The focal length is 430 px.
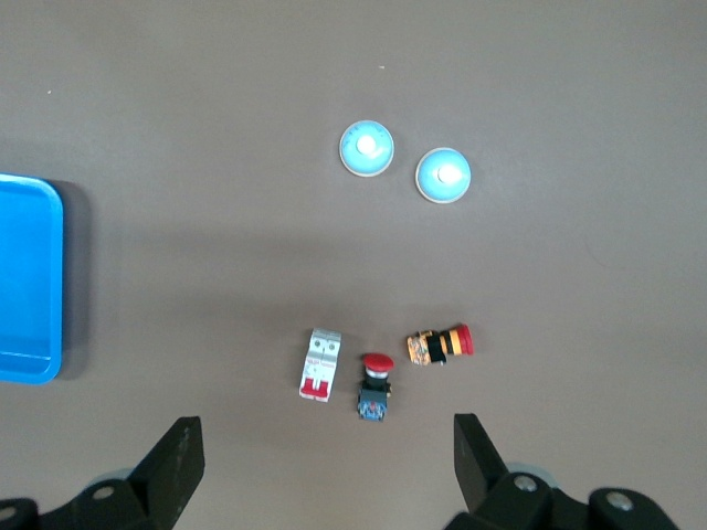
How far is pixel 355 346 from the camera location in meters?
0.549

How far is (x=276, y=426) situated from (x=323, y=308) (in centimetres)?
17.6

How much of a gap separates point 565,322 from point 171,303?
1.644 feet

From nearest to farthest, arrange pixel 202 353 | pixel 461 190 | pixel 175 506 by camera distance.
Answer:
pixel 175 506, pixel 461 190, pixel 202 353

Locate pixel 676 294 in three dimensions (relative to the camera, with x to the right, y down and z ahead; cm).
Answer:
(39.4, 3.4, 52.1)

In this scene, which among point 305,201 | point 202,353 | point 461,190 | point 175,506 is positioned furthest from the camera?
point 202,353

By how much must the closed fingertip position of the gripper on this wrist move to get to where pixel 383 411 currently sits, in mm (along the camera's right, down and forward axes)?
(45, 121, 368)

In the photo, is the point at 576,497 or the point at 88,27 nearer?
the point at 88,27

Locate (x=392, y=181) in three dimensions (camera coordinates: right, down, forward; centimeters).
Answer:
(4.4, -10.3, 51.7)

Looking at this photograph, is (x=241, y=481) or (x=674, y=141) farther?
(x=241, y=481)

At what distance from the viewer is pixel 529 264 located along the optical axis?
52.4 centimetres

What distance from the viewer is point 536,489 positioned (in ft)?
0.331

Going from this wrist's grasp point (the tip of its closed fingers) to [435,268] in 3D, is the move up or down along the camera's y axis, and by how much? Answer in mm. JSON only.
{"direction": "up", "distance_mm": 57}

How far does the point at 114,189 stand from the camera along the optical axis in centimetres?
53.2

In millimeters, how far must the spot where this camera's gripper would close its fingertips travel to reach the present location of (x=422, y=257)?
383

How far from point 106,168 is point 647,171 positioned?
656mm

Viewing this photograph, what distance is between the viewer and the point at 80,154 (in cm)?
52.7

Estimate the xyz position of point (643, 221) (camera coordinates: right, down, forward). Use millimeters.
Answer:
(345, -55, 509)

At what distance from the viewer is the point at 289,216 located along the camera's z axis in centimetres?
52.8

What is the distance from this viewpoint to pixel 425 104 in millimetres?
501

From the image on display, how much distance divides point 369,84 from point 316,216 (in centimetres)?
16.8

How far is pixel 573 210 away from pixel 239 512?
1.964 ft

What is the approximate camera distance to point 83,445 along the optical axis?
0.588 metres

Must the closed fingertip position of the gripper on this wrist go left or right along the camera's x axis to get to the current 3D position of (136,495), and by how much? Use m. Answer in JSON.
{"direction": "left", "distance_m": 0.046}

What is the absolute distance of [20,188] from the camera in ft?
1.697

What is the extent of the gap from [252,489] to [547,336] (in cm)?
44.6

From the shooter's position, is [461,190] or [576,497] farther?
[576,497]
